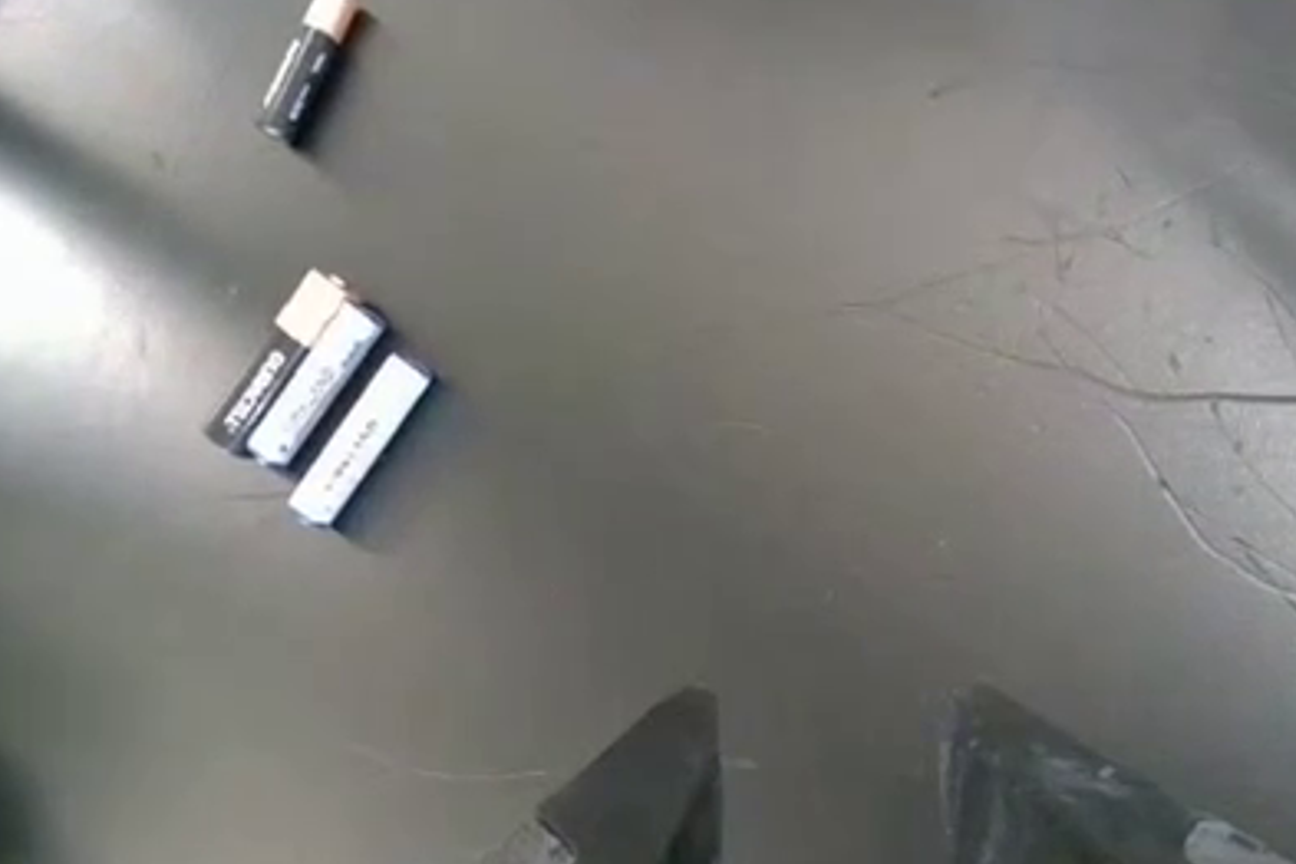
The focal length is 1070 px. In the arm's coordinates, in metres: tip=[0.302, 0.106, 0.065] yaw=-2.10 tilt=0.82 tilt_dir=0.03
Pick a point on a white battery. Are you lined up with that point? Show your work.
White battery: pixel (390, 397)
Going straight down, the gripper lands at: (998, 787)
Gap right in the picture ≈ -0.124 m
Gap up in the picture ≈ 0.090 m
Picture right, in the arm's axes = (cos(yaw), sin(yaw)) = (cos(-2.10), sin(-2.10)) = (-0.505, -0.863)
Picture up, in the arm's axes = (-sin(yaw), cos(yaw)) = (0.863, -0.505)
Move = gap right * picture right + gap up * picture up = -0.124 * (-0.505, -0.863) + 0.090 * (0.863, -0.505) = (0.140, 0.062) m
Target = tip + move = (0.302, 0.106) + (0.140, 0.062) = (0.442, 0.168) m
Length of the move = sqrt(0.140^2 + 0.062^2) = 0.153 m
Lined up (within 0.02 m)? 0.153 >= 0.02, so no
